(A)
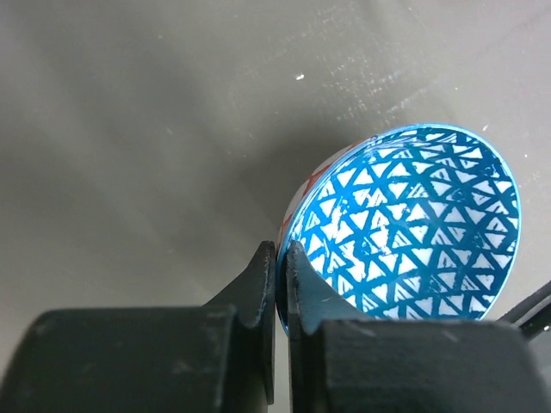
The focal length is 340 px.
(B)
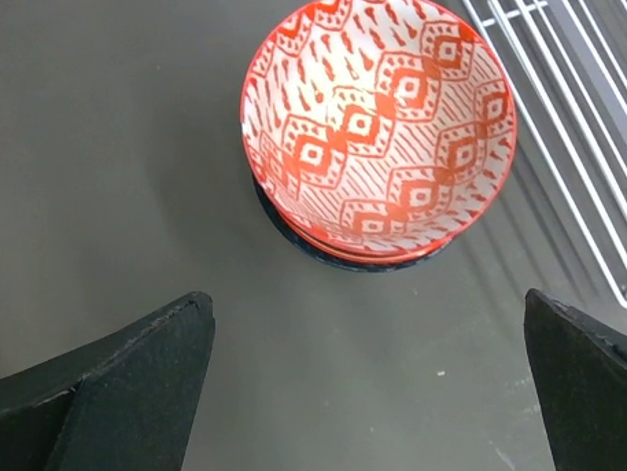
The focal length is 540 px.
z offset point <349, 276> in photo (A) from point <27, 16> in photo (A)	4.3cm.
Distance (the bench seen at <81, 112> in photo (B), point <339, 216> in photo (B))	17.9cm.
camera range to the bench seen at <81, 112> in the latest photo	32.8cm.
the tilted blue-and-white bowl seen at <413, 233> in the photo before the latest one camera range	17.4cm.
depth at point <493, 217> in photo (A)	15.8cm.
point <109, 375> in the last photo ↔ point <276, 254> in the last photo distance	22.1cm.
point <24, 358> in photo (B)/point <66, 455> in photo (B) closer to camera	Point <66, 455> in photo (B).
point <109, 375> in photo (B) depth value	9.5cm.
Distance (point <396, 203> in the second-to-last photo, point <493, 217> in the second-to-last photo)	4.4cm.
